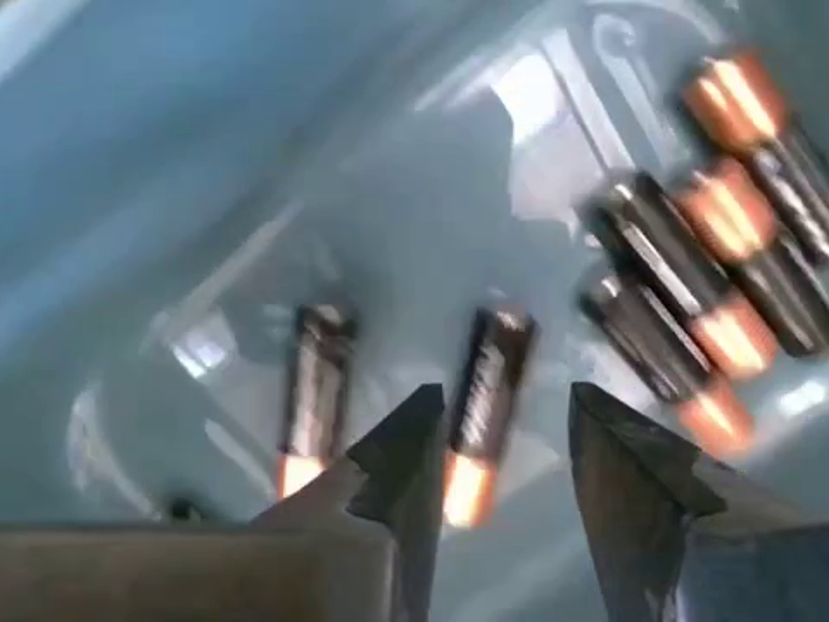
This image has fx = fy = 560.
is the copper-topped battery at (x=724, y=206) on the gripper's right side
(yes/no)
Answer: Yes.
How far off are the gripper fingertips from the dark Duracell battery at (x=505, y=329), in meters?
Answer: 0.018 m.
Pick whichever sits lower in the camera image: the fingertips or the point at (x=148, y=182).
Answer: The fingertips.
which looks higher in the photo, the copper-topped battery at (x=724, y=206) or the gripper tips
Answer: The copper-topped battery at (x=724, y=206).
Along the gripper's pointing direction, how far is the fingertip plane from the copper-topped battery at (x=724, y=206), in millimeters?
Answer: 10 mm.
